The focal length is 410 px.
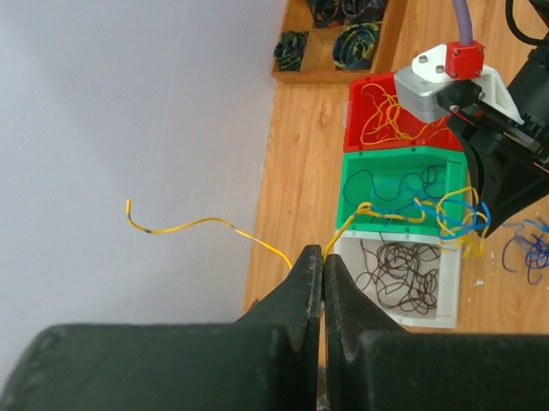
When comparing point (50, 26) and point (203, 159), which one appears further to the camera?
point (203, 159)

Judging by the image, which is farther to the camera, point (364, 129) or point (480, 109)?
point (364, 129)

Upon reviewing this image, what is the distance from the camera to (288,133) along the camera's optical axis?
0.856 m

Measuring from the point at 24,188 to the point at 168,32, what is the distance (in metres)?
0.342

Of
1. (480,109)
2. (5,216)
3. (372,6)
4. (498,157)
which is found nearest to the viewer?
(480,109)

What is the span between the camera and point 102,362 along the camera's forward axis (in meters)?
0.034

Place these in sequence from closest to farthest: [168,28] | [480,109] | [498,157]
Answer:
[480,109] < [498,157] < [168,28]

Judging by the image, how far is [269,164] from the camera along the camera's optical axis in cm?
88.2

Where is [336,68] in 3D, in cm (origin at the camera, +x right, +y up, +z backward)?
(11.2, 24.4, -72.0)

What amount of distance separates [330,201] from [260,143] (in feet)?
0.744

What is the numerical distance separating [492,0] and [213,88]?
0.501m

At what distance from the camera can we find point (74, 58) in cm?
63.9

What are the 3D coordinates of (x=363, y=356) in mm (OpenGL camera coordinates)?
(8, -14, -37)

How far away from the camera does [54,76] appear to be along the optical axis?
62.3 cm

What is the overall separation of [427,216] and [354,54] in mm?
308

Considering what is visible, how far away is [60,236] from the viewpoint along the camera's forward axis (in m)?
0.639

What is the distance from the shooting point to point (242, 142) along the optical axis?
85.4 cm

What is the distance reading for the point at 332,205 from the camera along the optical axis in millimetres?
744

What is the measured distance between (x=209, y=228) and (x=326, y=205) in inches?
9.10

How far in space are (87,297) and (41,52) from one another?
1.184 ft

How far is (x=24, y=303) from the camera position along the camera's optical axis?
614 millimetres

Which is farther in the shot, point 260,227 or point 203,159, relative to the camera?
point 260,227

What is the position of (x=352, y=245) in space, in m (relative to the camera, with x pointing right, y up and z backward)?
(0.123, -0.063, -0.638)
